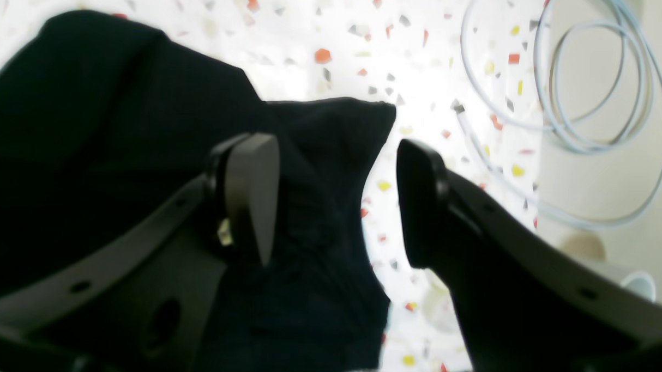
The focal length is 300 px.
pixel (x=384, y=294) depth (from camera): 25.2 centimeters.
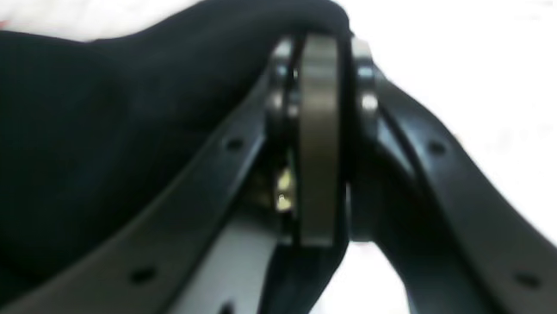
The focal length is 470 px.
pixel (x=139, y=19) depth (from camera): 34.9 centimeters.
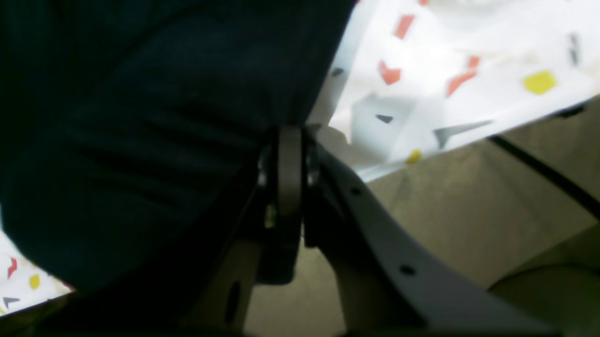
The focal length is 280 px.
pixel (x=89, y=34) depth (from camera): 12.1 centimeters.
